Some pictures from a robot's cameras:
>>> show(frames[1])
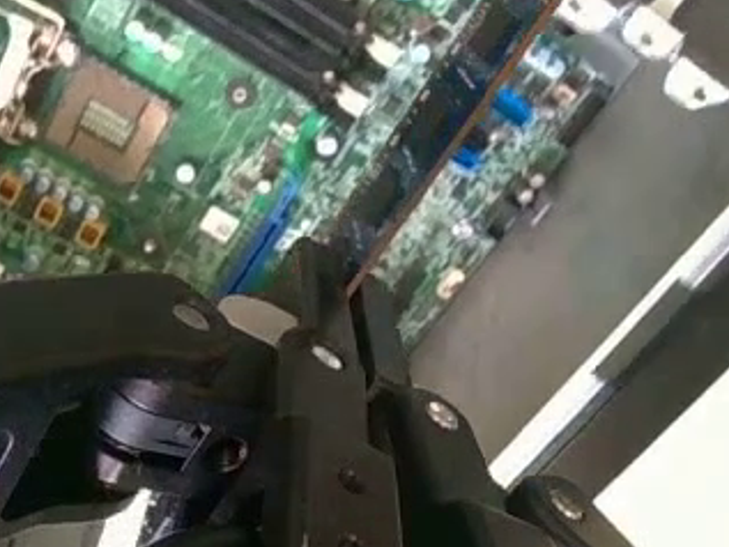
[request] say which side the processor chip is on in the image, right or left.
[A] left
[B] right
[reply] A
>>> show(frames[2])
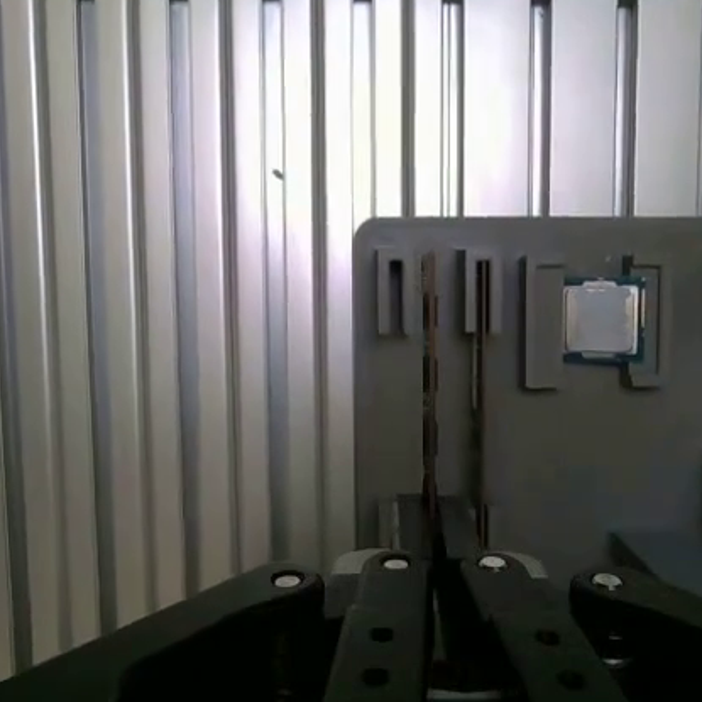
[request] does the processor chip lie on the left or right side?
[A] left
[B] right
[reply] B
